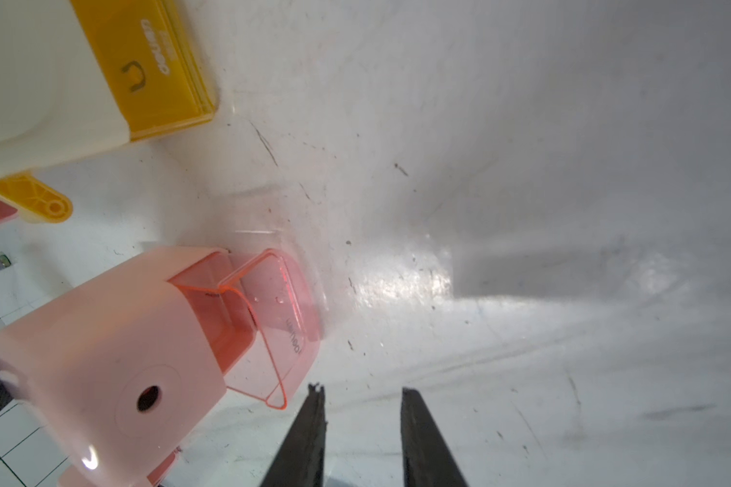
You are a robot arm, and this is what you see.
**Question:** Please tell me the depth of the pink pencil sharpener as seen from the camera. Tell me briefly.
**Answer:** Close to 11.0cm.

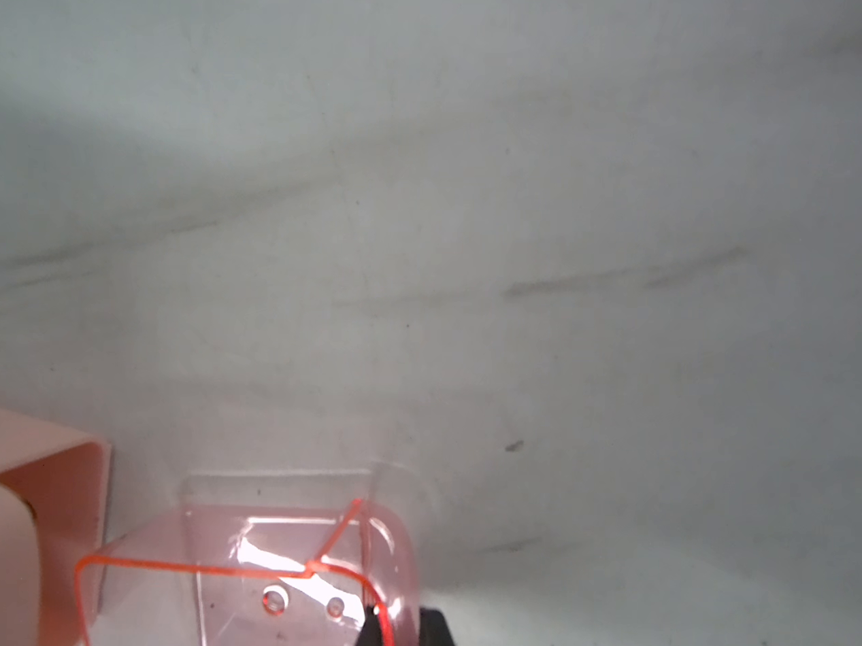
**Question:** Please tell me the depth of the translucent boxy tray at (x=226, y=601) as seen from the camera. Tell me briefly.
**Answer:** Close to 11.4cm.

